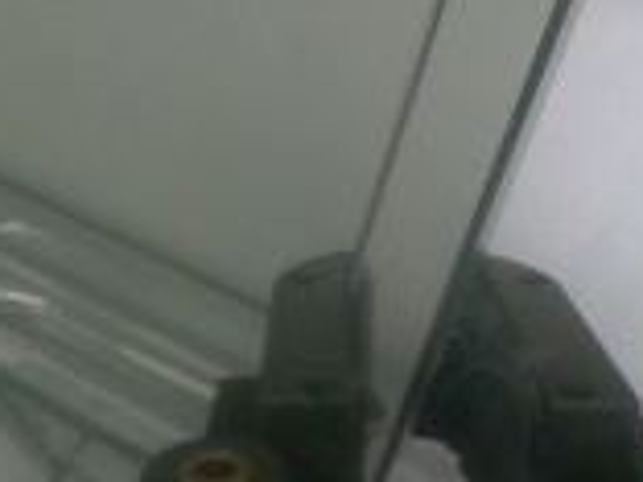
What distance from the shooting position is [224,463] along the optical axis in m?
0.071

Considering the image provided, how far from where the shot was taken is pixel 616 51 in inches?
7.33

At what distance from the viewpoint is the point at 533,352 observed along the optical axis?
3.25 inches

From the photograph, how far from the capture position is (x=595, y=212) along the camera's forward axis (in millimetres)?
165

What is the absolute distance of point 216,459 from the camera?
71mm

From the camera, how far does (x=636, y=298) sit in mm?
155

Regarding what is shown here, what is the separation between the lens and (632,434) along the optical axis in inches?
2.93

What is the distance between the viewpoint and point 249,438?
0.076 m
